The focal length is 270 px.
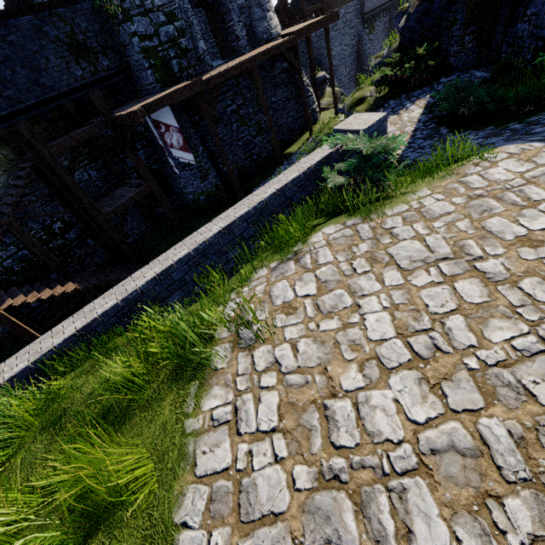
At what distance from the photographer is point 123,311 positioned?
188 inches

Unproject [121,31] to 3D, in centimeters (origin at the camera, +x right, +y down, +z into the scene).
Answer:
(-723, -1155, 1304)

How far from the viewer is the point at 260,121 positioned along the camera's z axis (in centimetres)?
1827

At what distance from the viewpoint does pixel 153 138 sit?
16.4 metres

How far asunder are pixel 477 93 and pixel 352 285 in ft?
30.3

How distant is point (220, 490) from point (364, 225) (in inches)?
141

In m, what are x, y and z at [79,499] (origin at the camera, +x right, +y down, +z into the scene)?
(-1.60, 1.88, 2.26)

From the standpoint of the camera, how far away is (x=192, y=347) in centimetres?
338

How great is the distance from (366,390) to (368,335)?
569mm

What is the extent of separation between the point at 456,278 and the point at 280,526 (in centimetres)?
280

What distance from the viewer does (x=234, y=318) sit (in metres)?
3.23

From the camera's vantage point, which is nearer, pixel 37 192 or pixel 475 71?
pixel 475 71

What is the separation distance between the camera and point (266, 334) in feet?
10.4

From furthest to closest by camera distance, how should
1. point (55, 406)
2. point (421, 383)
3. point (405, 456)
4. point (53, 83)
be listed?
point (53, 83)
point (55, 406)
point (421, 383)
point (405, 456)

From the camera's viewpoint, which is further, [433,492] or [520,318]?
[520,318]

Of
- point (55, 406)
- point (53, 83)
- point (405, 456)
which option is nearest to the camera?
point (405, 456)

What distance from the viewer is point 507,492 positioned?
1.74m

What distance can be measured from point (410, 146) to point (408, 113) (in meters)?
3.16

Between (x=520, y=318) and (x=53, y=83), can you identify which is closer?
(x=520, y=318)

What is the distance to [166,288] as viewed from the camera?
5.13 metres

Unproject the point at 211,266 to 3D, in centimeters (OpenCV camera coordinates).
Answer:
(-124, -13, 557)

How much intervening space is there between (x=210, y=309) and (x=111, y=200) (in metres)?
13.5

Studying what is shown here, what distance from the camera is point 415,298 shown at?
293 centimetres
